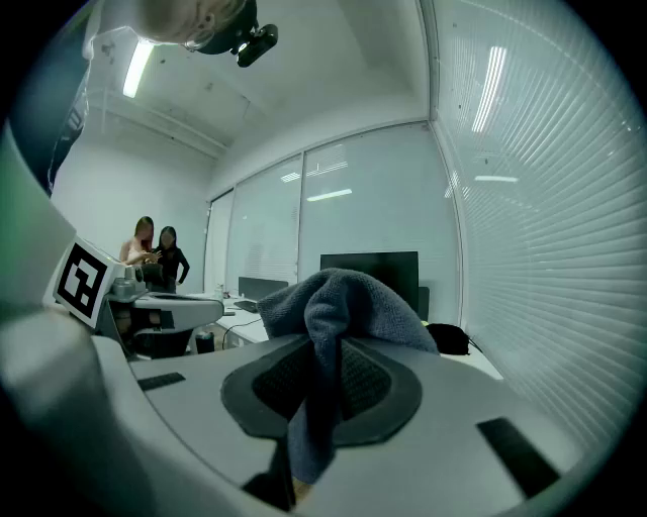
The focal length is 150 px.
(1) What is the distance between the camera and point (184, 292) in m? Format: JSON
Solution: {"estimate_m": 2.12}
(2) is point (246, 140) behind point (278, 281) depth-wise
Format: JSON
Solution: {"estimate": true}
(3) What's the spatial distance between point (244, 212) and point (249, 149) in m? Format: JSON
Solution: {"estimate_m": 1.13}
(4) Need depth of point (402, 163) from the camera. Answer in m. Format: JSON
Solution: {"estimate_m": 1.02}
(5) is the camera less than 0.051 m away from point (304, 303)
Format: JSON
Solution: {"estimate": false}
